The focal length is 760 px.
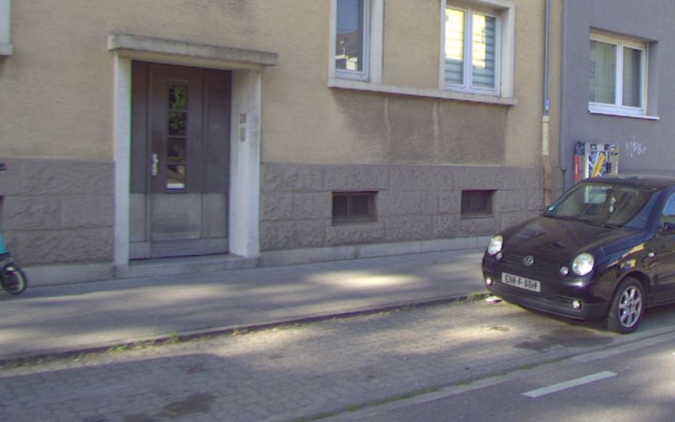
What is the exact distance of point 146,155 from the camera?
910 cm

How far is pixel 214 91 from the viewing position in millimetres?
9513

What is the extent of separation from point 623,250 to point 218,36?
17.1 feet

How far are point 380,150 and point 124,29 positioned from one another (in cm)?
376

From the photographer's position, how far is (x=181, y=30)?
348 inches

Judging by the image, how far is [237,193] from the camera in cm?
960

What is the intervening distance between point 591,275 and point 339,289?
2.70 m

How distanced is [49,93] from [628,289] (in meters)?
6.13

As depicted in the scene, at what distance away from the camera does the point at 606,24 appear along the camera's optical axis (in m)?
13.3

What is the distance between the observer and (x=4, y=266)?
296 inches

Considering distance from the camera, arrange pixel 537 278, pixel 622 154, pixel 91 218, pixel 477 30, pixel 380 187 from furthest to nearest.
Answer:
pixel 622 154, pixel 477 30, pixel 380 187, pixel 91 218, pixel 537 278

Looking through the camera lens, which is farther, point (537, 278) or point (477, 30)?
point (477, 30)

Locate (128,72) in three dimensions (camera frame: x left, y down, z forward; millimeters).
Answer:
(2260, -1460, 8485)

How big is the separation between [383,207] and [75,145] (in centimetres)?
414

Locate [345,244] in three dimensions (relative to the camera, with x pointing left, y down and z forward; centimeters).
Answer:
(-13, 42, 1025)

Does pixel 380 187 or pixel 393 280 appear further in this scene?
pixel 380 187

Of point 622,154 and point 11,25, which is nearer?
point 11,25

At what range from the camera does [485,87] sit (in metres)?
12.0

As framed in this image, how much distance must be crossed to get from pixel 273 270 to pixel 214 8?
10.0 feet

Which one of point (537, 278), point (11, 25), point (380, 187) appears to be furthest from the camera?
point (380, 187)

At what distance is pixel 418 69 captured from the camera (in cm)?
1086

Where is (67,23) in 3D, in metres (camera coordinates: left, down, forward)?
(2.79, -1.89, 8.15)

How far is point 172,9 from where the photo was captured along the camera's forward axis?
28.7ft
